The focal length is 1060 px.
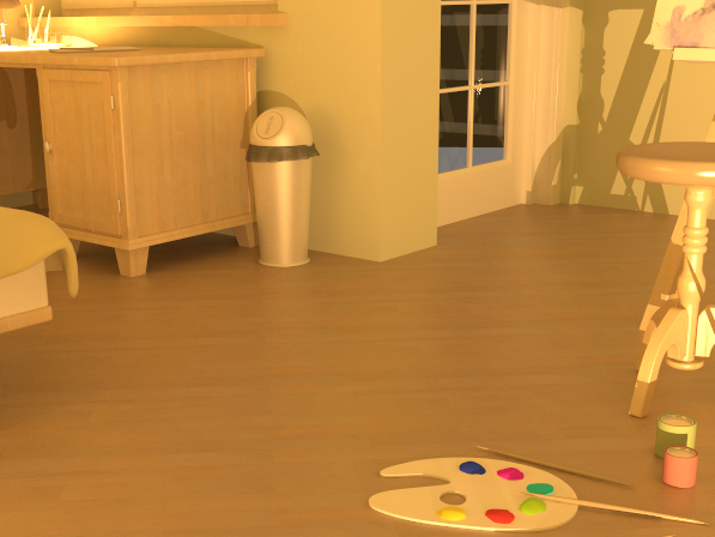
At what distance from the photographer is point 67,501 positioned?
6.24 ft

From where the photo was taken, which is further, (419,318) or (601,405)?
(419,318)

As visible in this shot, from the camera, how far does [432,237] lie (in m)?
3.95

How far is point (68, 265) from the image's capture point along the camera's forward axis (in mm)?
2339

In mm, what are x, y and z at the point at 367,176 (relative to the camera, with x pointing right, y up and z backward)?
(31, 315, -3685)

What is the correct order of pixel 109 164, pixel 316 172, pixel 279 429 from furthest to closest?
pixel 316 172 → pixel 109 164 → pixel 279 429

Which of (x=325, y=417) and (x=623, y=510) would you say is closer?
(x=623, y=510)

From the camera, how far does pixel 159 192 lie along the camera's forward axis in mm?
3594

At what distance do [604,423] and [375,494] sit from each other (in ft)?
1.99

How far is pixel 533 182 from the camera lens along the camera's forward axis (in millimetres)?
4755

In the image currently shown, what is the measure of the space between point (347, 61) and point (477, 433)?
1789 mm

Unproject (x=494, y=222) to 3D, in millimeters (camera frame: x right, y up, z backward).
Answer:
(554, 186, -4383)

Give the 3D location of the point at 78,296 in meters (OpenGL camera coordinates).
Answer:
(-0.88, -0.09, -3.29)

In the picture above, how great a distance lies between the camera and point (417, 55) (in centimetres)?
371

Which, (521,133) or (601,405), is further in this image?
(521,133)

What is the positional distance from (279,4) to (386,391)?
6.01ft

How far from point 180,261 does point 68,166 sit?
506 millimetres

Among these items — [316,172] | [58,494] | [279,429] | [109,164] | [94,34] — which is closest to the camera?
[58,494]

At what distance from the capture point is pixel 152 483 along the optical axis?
1.98 m

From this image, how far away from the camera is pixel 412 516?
1.84 metres

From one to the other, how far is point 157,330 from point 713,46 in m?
1.62

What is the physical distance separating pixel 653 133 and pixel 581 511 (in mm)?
2913

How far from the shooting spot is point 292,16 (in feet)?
12.3
